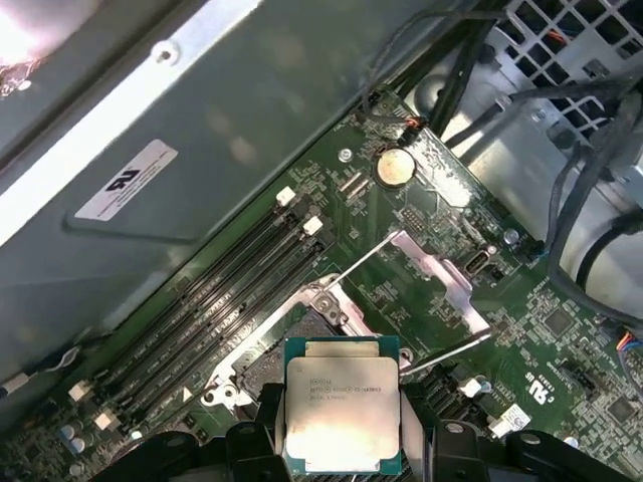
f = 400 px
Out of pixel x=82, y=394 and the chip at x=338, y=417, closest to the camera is the chip at x=338, y=417.
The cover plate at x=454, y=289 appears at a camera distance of 0.216 m.
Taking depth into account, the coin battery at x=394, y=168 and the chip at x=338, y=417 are 0.128 m apart.
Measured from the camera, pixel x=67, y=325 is 0.172 m away.
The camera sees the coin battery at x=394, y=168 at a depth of 0.213 m.
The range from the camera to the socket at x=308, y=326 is 0.214 m.
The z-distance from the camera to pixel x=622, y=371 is 0.214 m.
